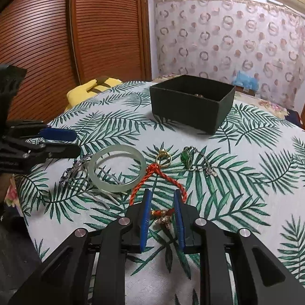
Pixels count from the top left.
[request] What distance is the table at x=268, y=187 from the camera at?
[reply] The camera is 13.2 cm from the table at x=268, y=187.
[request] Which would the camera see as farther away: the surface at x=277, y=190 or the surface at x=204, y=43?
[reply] I'd go with the surface at x=204, y=43.
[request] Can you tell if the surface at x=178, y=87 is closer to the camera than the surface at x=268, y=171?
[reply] no
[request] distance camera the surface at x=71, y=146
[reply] It's 14.9 cm away.
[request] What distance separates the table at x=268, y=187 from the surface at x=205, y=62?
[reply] Somewhere around 214.5 cm.
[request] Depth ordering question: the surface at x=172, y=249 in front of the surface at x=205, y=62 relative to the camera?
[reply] yes
